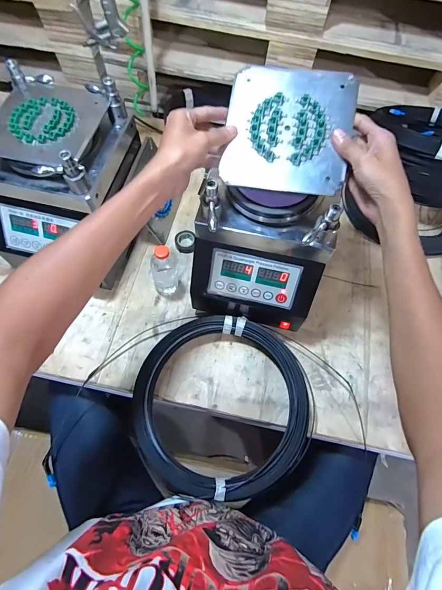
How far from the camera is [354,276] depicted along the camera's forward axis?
2.403 ft

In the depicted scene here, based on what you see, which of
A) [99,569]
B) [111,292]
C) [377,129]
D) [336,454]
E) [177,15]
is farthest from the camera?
[177,15]

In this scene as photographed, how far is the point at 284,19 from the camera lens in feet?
2.459

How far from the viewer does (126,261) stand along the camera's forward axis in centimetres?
73.5

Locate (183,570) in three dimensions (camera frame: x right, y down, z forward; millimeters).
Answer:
(-33, 239, 277)

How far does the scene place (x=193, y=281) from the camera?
1.913 ft

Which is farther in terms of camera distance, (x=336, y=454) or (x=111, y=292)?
(x=111, y=292)

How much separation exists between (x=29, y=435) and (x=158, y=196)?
0.645 m

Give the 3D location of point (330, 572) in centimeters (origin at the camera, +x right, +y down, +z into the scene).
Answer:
(20.9, 53.0, 61.2)

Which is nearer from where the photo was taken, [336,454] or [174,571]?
[174,571]

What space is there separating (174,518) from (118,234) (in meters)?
0.347

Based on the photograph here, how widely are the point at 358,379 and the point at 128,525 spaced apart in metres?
0.483

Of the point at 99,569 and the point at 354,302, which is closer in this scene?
the point at 99,569

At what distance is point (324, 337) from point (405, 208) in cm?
36.2

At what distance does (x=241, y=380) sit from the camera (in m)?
0.632

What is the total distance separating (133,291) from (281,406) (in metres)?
0.392

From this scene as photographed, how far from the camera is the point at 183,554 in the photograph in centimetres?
29.2

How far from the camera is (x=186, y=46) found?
91.6cm

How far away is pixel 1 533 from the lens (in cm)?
61.7

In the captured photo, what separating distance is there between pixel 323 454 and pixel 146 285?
0.501 metres

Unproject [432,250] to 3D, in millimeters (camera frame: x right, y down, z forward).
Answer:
(485, -102, 734)

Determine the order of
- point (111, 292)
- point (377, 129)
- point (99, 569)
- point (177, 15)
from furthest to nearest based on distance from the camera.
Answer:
point (177, 15) > point (111, 292) > point (377, 129) > point (99, 569)

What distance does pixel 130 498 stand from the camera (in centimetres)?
55.8
